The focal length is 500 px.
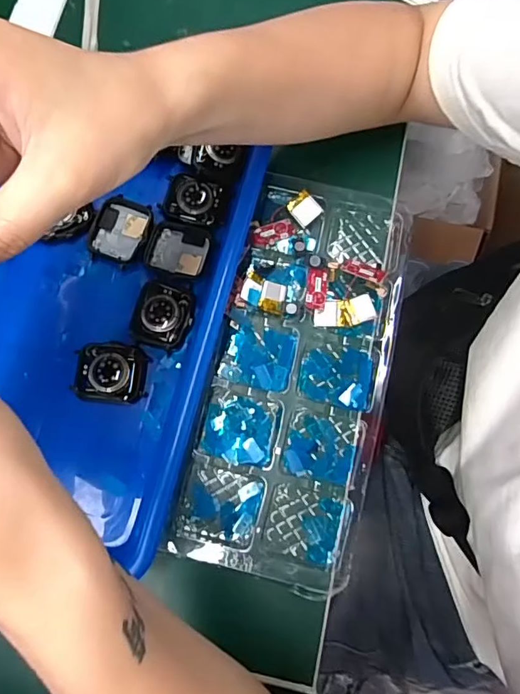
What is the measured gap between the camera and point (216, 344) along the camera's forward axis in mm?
337

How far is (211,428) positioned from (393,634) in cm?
31.5

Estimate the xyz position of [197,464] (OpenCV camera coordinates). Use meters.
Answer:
(-0.040, 0.076, 0.330)

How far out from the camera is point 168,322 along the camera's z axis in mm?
323

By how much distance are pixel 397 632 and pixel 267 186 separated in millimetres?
429

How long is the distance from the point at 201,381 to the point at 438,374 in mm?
210

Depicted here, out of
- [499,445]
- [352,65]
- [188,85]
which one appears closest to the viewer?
[188,85]

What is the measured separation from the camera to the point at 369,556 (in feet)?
1.683

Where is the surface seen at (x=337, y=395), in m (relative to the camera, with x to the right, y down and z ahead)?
(0.052, 0.032, 0.339)

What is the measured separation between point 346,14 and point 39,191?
221 mm

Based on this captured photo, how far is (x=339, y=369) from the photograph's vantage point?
1.128ft

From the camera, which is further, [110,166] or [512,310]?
[512,310]

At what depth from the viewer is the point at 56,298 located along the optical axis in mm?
353

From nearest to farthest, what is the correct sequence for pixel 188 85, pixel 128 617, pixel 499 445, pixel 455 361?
pixel 128 617, pixel 188 85, pixel 499 445, pixel 455 361

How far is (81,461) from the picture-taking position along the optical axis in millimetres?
329

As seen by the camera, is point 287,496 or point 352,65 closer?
point 352,65

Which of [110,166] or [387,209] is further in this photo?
[387,209]

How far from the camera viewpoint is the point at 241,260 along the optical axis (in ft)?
1.112

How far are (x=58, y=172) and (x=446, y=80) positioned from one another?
0.764 ft

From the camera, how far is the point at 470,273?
512 mm

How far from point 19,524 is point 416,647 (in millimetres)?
469

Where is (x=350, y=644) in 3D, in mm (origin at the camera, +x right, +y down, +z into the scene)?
(88, 291, 503)

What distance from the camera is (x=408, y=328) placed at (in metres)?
0.496
